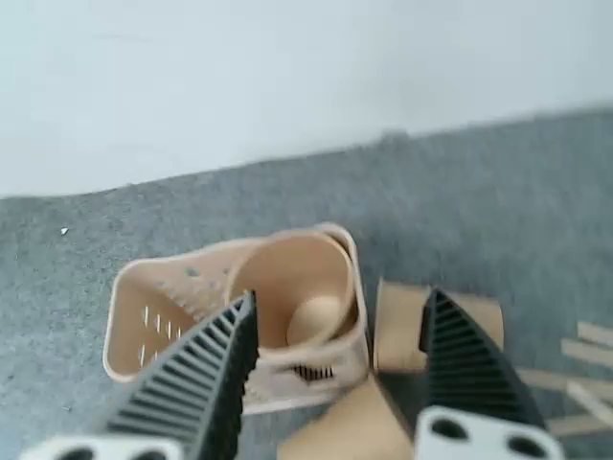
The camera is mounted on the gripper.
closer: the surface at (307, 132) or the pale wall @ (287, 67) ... the pale wall @ (287, 67)
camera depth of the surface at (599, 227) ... 383 millimetres
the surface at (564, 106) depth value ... 443 millimetres
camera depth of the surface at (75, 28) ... 381 millimetres
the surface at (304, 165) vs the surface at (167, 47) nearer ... the surface at (167, 47)
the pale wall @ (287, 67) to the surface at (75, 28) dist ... 190 millimetres
